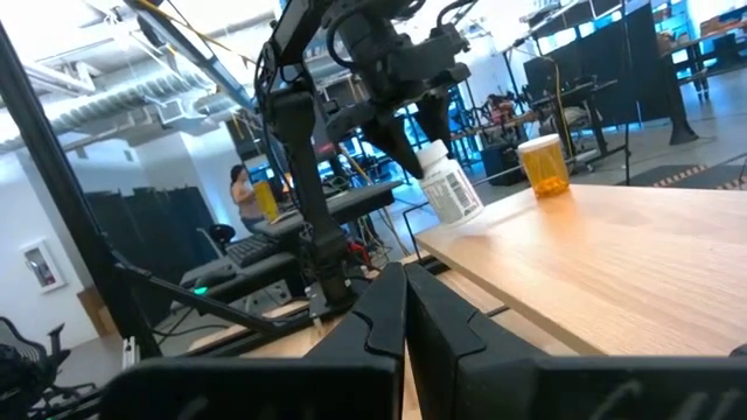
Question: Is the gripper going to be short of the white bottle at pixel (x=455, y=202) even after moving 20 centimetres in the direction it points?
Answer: Yep

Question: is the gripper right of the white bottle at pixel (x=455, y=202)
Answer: Nope

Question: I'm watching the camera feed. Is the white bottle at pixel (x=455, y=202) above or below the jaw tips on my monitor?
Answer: Above

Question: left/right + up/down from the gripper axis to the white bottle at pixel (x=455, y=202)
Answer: 8.4 centimetres right; 8.2 centimetres down

